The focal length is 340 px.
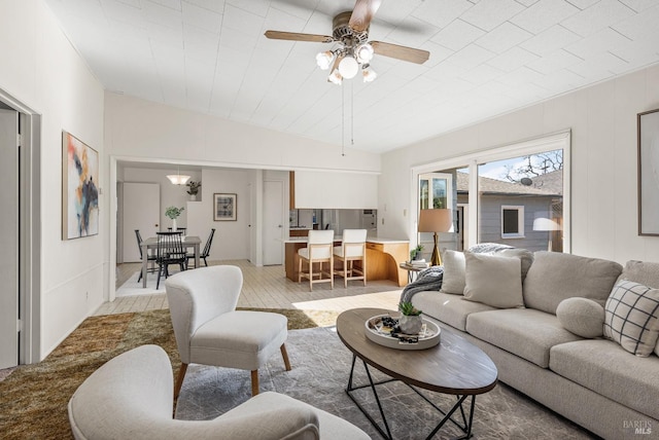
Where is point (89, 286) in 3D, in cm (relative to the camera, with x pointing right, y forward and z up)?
(-284, 398, -79)

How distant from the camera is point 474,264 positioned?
9.66ft

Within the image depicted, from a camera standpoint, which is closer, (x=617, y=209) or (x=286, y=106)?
(x=617, y=209)

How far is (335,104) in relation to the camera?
4426 millimetres

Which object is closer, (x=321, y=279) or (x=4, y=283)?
(x=4, y=283)

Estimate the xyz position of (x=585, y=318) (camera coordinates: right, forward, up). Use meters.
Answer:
(1.60, 2.11, -0.62)

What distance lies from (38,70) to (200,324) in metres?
2.45

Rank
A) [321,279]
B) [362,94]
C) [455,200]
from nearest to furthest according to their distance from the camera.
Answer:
[362,94]
[455,200]
[321,279]

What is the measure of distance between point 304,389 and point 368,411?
0.49 m

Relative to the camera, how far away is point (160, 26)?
9.82 feet

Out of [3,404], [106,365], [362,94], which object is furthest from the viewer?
[362,94]

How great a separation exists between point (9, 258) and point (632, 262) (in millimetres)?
4614

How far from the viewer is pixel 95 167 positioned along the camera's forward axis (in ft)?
13.5

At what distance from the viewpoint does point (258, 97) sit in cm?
441

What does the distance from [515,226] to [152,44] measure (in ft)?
14.4

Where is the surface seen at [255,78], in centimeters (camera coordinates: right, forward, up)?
(-85, 389, 164)

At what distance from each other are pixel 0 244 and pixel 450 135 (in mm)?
5020

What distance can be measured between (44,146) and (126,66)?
156cm

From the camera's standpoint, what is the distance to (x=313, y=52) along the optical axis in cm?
319

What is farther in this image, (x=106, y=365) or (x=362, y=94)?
(x=362, y=94)

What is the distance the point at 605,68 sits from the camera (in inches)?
108

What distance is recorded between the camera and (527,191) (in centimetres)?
382

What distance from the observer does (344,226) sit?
8977mm
